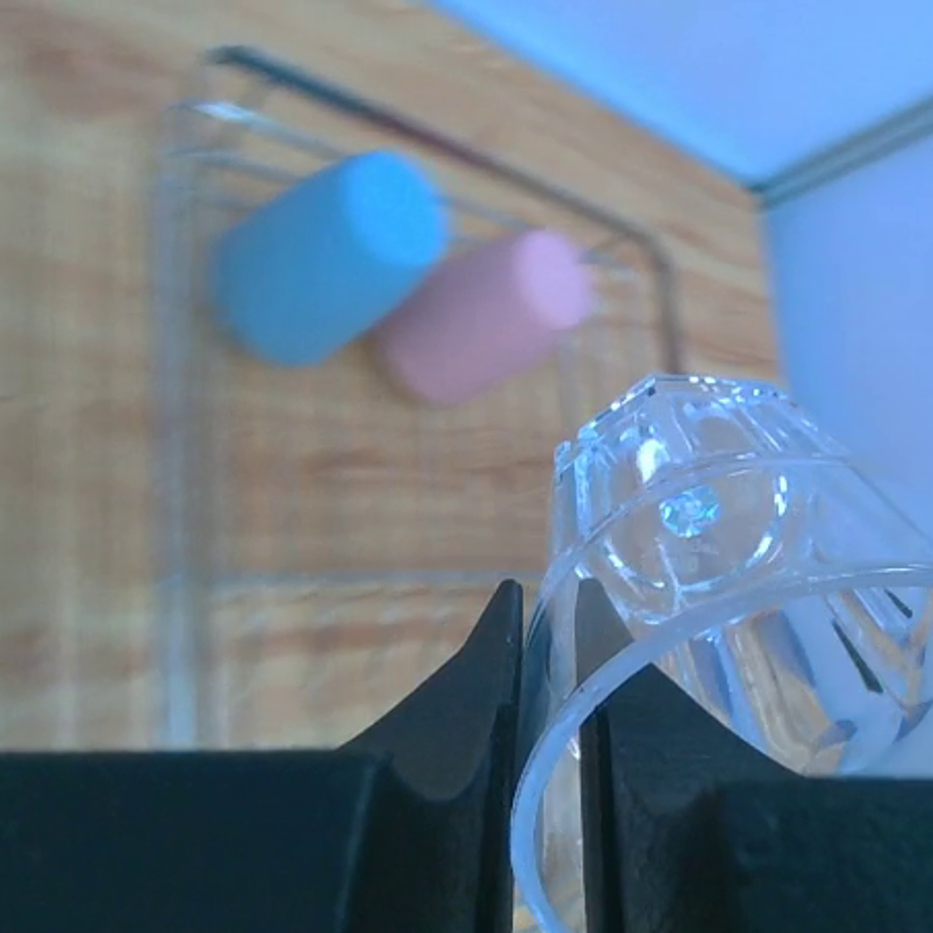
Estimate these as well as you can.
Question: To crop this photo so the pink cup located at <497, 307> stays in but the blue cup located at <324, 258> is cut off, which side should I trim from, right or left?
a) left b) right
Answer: a

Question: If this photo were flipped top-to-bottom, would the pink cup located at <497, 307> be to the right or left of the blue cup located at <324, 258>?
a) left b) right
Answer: b

